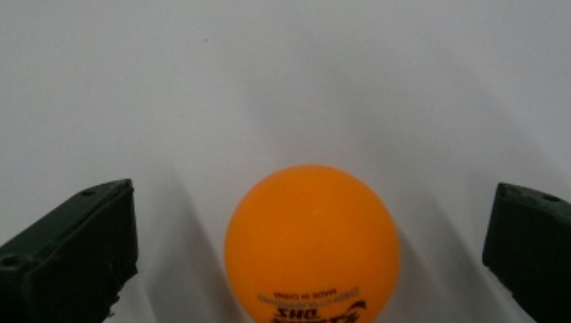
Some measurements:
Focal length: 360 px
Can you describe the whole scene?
A round orange item with dark printed lettering sits on a plain whitish-grey surface. A black gripper jaw comes in from each side of the view, and soft shadows fall across the surface.
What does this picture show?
An object rests on a pale surface between the two dark jaws of a gripper.
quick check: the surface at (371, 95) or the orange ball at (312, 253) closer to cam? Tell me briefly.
The orange ball at (312, 253).
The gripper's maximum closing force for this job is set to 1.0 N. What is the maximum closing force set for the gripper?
1.0 N
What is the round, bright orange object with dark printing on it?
It is an orange ball that looks like a table tennis ball.
